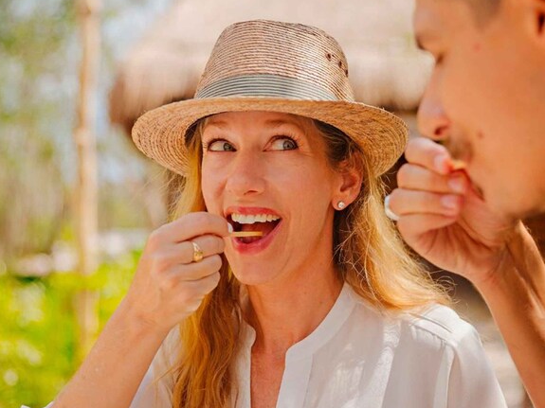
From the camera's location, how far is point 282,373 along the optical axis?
2.34 meters

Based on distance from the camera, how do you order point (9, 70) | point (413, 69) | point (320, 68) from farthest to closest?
point (9, 70), point (413, 69), point (320, 68)

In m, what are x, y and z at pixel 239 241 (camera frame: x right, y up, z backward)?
(-0.09, -0.10, -2.25)

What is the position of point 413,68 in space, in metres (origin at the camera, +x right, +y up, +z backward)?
(1.49, 1.43, -8.48)

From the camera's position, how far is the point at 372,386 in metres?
2.21

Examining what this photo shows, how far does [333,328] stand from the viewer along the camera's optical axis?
235 centimetres

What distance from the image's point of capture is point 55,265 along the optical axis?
16.3 meters

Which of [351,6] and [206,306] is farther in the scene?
[351,6]

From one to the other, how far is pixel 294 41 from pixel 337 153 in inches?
14.7

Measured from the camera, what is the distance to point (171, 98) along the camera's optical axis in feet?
27.7

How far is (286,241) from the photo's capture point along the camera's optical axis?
2.29 metres

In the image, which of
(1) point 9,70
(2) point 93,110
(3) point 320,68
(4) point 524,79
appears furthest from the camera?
(1) point 9,70

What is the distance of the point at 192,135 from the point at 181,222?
2.22ft

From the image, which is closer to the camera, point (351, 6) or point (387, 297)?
point (387, 297)

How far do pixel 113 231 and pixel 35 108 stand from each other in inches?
380

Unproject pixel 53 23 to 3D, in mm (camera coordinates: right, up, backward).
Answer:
(-5336, 4416, -19863)

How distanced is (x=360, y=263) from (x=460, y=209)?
1042 mm

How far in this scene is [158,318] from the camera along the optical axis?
6.39ft

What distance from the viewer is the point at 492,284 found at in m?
1.63

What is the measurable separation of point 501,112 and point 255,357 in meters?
1.46

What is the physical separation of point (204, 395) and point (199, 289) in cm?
49

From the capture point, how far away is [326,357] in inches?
90.8

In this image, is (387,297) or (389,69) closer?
(387,297)
